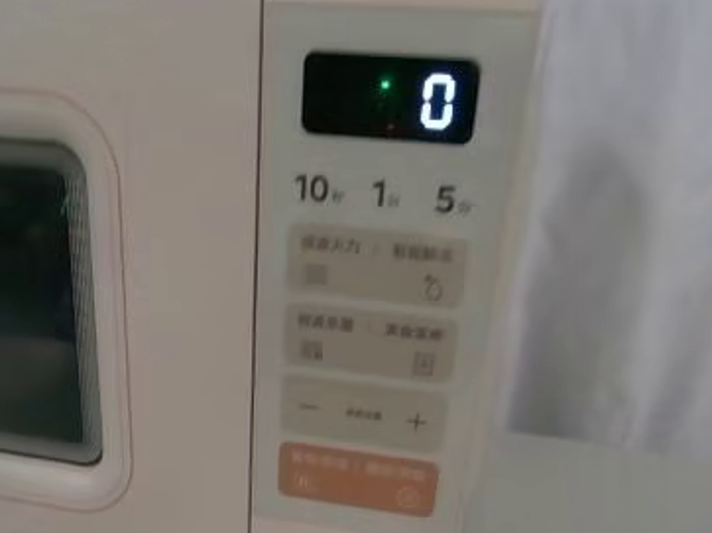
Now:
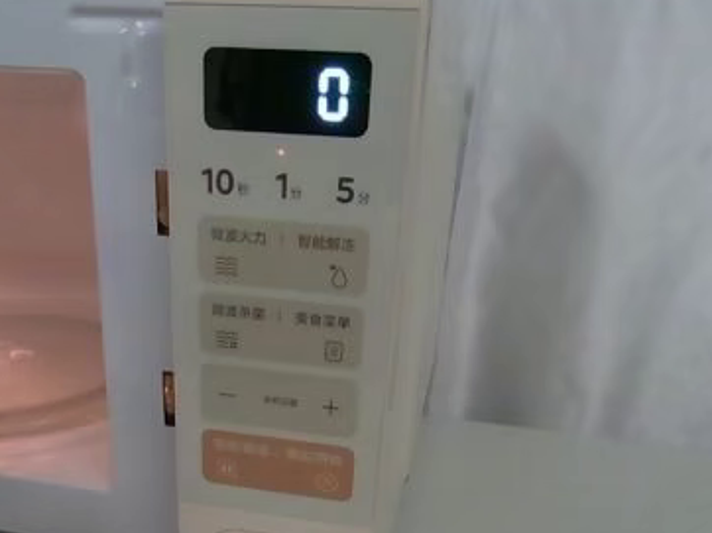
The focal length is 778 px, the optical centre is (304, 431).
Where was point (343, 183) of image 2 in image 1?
[443, 192]
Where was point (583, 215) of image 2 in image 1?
[634, 226]
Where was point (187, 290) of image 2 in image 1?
[273, 298]
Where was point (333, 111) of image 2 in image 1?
[436, 118]
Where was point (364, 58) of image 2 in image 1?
[473, 64]
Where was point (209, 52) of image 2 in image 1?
[310, 55]
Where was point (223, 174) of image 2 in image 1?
[317, 180]
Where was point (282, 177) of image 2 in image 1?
[379, 185]
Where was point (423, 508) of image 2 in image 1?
[479, 522]
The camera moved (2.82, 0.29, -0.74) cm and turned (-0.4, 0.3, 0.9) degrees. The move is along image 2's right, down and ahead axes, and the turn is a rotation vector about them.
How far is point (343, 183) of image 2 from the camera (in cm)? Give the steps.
In image 1: (443, 192)
Lens distortion: small
Corrected for the turn = (443, 192) rotated by (0.4, -0.3, -0.9) degrees = (435, 184)
Shift in x = 435 − 343 = 92 px
Pixels from centre = 435 − 304 = 131 px
Depth = (focal length × move right − pixels from centre × move ahead) / shift = (778 × 2.82 − 131 × (-0.74)) / 92 = (2193.96 − (-96.94)) / 92 = 2290.9 / 92 = 24.9 cm
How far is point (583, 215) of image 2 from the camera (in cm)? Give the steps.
In image 1: (634, 226)
Lens distortion: small
Corrected for the turn = (634, 226) rotated by (0.4, -0.3, -0.9) degrees = (627, 216)
Shift in x = 627 − 583 = 44 px
Pixels from centre = 627 − 304 = 323 px
Depth = (focal length × move right − pixels from centre × move ahead) / shift = (778 × 2.82 − 323 × (-0.74)) / 44 = (2193.96 − (-239.02)) / 44 = 2432.98 / 44 = 55.3 cm
